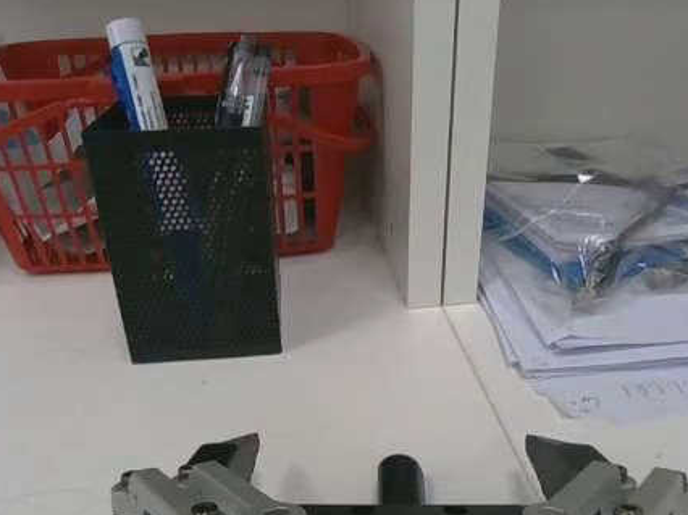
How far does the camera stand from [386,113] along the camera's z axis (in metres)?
0.36

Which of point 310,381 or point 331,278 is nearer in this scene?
point 310,381

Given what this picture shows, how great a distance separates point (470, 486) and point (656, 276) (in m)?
0.17

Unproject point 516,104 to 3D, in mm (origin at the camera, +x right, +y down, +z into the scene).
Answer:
(146, -130, 543)

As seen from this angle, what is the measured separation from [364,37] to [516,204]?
16.3 centimetres

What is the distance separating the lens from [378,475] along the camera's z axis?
8.34 inches

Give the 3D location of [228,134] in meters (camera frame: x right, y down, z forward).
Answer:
(-0.046, -0.048, 0.257)

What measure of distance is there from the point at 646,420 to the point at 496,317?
3.47 inches

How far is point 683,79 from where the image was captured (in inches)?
21.65

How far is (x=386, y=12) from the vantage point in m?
0.34

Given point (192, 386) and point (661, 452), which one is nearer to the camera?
point (661, 452)

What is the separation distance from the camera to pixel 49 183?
13.84 inches

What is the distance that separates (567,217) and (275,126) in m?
0.16

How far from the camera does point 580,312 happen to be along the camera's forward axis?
301 millimetres

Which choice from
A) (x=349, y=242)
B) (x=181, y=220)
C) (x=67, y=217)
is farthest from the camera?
(x=349, y=242)

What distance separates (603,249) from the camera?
32.0cm

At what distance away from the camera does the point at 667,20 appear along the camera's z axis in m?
0.53

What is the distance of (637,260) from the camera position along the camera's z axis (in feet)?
1.05

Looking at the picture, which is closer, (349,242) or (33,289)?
(33,289)

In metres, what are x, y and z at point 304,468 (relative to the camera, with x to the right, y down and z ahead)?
(-0.015, 0.079, 0.232)

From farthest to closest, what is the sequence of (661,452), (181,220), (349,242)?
(349,242)
(181,220)
(661,452)

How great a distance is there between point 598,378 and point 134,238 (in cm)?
21.0

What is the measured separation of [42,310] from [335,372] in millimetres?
174
